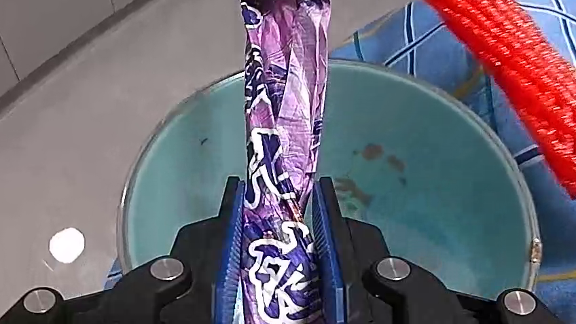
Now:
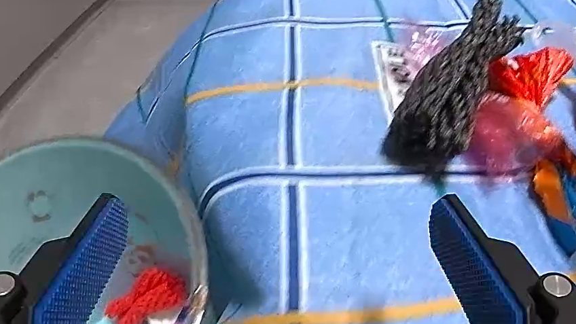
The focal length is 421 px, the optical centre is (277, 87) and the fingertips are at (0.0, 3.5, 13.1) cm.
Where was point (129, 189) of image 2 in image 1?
[413, 132]
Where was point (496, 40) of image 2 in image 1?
out of view
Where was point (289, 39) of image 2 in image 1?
[565, 30]
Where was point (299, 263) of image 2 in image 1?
out of view
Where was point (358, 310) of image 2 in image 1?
out of view
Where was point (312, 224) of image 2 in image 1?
out of view
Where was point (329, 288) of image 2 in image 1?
out of view
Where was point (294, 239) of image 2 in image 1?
out of view
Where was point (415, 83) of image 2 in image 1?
out of view
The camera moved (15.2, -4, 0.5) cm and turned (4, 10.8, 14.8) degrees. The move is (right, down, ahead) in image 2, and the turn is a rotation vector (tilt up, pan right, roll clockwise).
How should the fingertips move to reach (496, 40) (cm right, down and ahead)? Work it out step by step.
Match in image 1: out of view, so can't triangulate
Depth ≈ 22.4 cm
Right of the camera ≈ 13.0 cm
Down from the camera ≈ -2.8 cm
From the fingertips = (right, down, depth) - fingertips = (13.0, -2.8, 22.4) - (0.0, 3.5, 13.1) = (13.0, -6.3, 9.3) cm
Would the fingertips close on that exact spot? no
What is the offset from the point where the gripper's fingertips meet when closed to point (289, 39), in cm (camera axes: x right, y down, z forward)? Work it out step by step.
Match in image 1: (565, 30)
Lens distortion: too large to triangulate
Depth ≈ 31.9 cm
Right of the camera = (x - centre x) * depth / focal length = (289 - 277) * 31.9 / 421 = 0.9 cm
Down from the camera = (y - centre y) * depth / focal length = (39 - 87) * 31.9 / 421 = -3.6 cm
From the fingertips = (right, down, depth) - fingertips = (0.9, -3.6, 31.9) - (0.0, 3.5, 13.1) = (0.9, -7.1, 18.8) cm
Would the fingertips close on that exact spot? no
